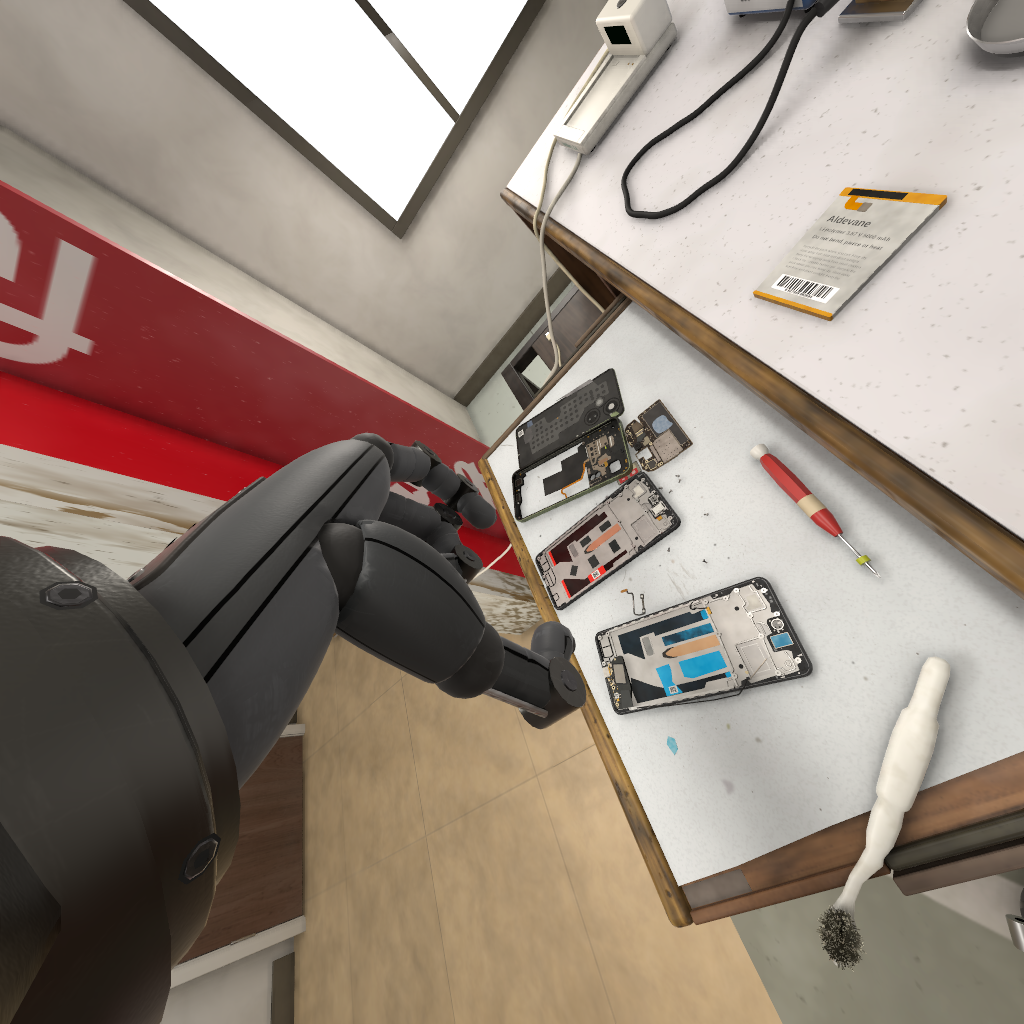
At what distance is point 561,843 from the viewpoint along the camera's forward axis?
1126 mm

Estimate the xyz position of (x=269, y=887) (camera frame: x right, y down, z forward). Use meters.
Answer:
(-1.114, 1.725, 1.825)

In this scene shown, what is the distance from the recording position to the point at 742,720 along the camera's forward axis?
11.77 inches

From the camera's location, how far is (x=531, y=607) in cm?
130.2

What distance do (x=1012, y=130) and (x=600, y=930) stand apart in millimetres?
1490

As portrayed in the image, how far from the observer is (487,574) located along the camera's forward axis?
1.207 metres

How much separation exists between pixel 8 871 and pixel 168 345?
0.917 meters

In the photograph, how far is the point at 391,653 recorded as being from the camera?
0.081 metres

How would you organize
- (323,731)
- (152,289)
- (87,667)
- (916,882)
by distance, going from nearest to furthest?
1. (87,667)
2. (916,882)
3. (152,289)
4. (323,731)

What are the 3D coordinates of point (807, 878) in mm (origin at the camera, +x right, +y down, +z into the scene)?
(188, 233, 252)

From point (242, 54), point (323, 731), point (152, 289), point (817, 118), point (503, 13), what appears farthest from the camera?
point (323, 731)

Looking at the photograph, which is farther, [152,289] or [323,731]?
[323,731]

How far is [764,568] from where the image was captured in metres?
0.317

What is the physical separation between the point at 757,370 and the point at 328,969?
8.420ft

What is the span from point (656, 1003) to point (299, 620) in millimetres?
1399

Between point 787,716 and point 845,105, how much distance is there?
1.520ft

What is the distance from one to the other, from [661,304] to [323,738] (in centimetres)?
257.5

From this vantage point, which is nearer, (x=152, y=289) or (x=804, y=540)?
(x=804, y=540)

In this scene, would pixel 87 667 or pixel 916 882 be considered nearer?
pixel 87 667

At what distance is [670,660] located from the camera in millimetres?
343

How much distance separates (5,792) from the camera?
2.8cm

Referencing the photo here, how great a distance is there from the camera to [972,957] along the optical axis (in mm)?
632

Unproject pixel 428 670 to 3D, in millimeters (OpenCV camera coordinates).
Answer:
(-18, 34, 85)
